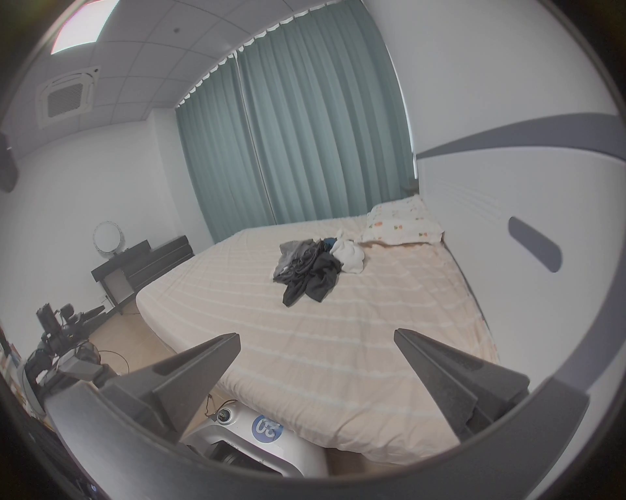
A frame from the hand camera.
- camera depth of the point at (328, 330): 45.1 cm
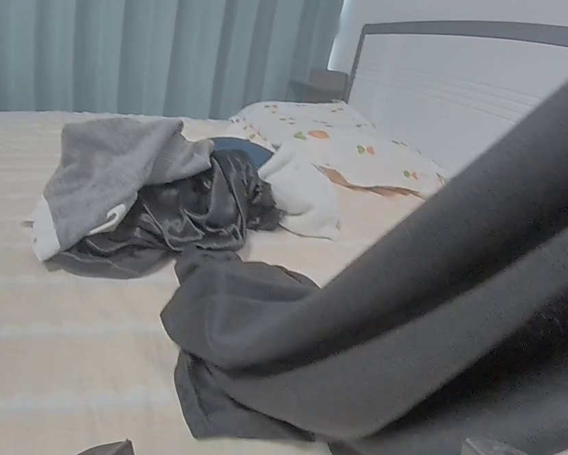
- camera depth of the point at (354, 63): 132.2 cm
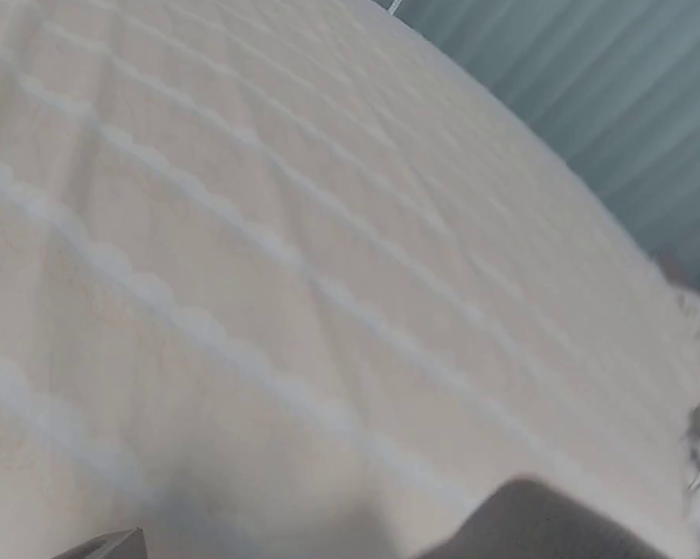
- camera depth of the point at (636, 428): 41.6 cm
